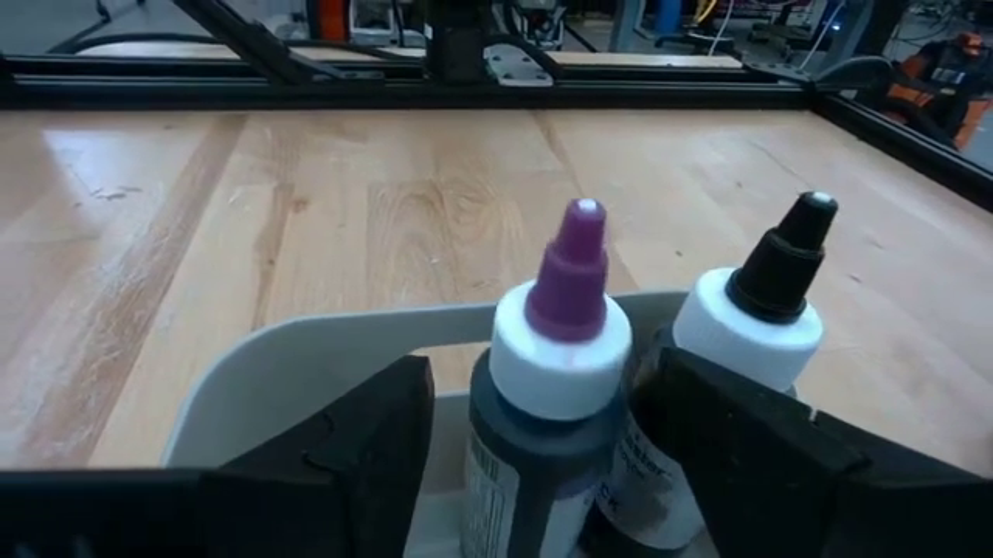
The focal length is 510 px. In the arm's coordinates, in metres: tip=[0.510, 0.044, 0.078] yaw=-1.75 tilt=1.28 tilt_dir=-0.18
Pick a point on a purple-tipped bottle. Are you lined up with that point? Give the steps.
Purple-tipped bottle: pixel (553, 394)
Where the gripper would land, going straight down: (548, 368)
Gap right in the picture ≈ -0.001 m
Gap up in the picture ≈ -0.017 m
Picture right, in the arm's axes = (cos(yaw), sin(yaw)) = (cos(-1.75), sin(-1.75)) = (-0.178, -0.984)
Picture up, in the arm's axes = (-sin(yaw), cos(yaw)) = (0.984, -0.178)
Move = gap right × picture right + gap up × picture up = -0.001 × (-0.178, -0.984) + (-0.017) × (0.984, -0.178) = (-0.017, 0.004) m
Goal = tip + move = (0.510, 0.044) + (-0.017, 0.004) = (0.493, 0.048) m
Length of the move = √((-0.017)² + 0.004²) = 0.017 m
Lined up (within 0.02 m)? 0.017 < 0.02, so yes
